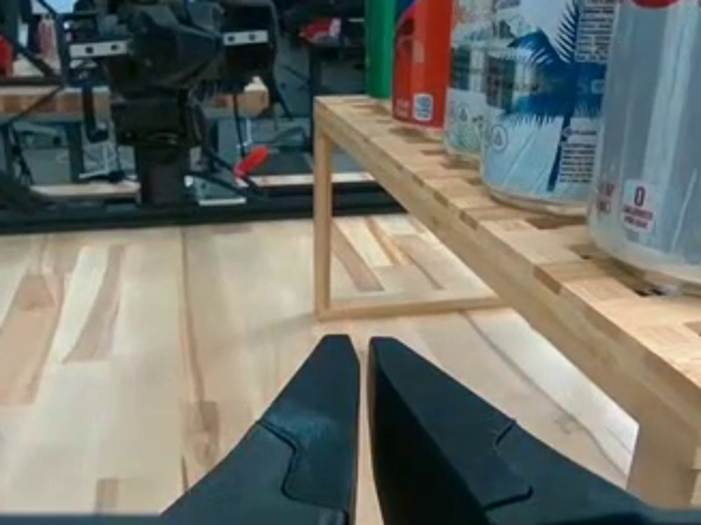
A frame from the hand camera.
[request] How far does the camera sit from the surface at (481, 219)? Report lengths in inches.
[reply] Roughly 9.1 inches from the viewpoint.
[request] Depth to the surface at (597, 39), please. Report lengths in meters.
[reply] Roughly 0.215 meters from the viewpoint.
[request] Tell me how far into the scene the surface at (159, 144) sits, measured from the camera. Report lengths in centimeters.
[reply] It's 68.3 centimeters away.
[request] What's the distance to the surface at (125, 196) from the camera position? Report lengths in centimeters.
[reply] Roughly 71.5 centimeters.
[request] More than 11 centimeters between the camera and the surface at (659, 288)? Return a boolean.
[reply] True
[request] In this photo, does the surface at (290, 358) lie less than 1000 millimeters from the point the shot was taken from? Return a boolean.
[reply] True
